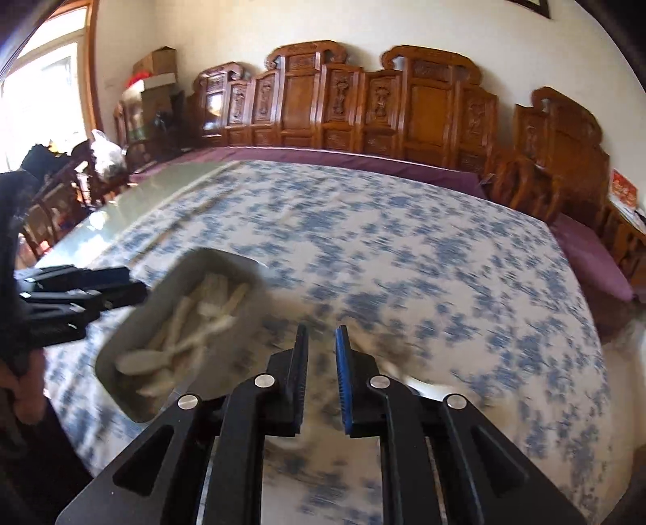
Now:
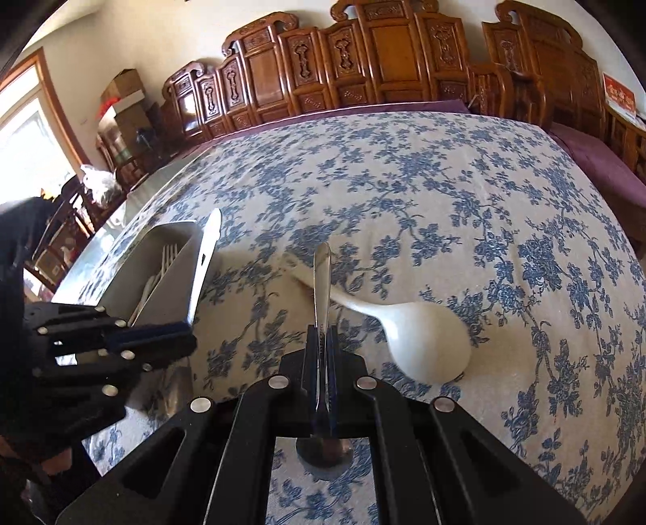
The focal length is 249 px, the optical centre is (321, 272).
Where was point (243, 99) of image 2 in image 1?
[271, 116]
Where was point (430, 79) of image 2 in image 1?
[453, 148]
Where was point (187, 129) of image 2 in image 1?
[205, 128]
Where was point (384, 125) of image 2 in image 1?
[417, 197]
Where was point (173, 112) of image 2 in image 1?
[197, 106]
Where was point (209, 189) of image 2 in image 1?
[244, 213]
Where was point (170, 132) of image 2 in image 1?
[189, 125]
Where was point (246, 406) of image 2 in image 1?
on the gripper
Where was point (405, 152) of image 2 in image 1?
[438, 235]
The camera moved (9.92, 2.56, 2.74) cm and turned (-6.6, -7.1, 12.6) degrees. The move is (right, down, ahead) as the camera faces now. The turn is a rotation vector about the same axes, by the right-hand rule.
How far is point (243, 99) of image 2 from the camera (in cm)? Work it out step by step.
In image 1: (271, 116)
Lens distortion: too large to triangulate
Depth ≈ 117.0 cm
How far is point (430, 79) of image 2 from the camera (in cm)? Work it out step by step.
In image 1: (453, 148)
Lens distortion: too large to triangulate
Depth ≈ 78.6 cm
